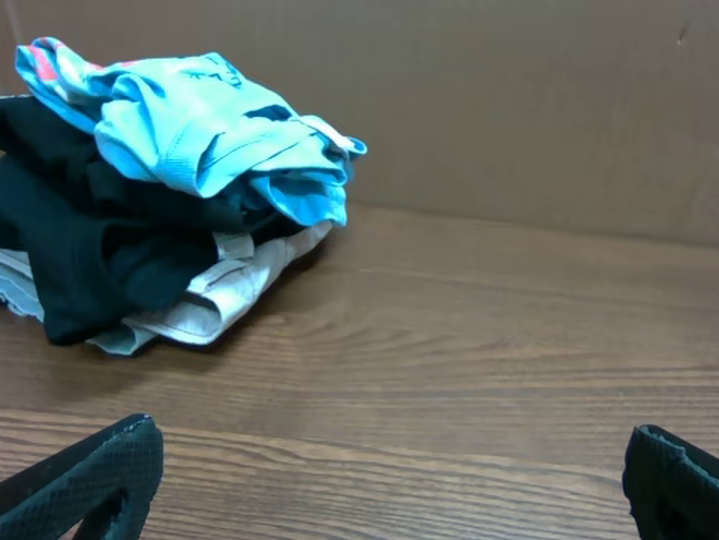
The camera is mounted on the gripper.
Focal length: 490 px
Operator: Taking 20 cm as the threshold, is the surface at (2, 285) beyond it from the camera? (Y/N)
Robot: Y.
Operator: How much distance separates the camera from the surface at (418, 75)?
Robot: ~53.0 cm.
Operator: Tell me the distance between the surface at (222, 408) and the surface at (626, 287).
Robot: ~41.4 cm.
Operator: Quick check: how far is the surface at (418, 75) from the surface at (195, 350)?
Robot: ~36.7 cm.
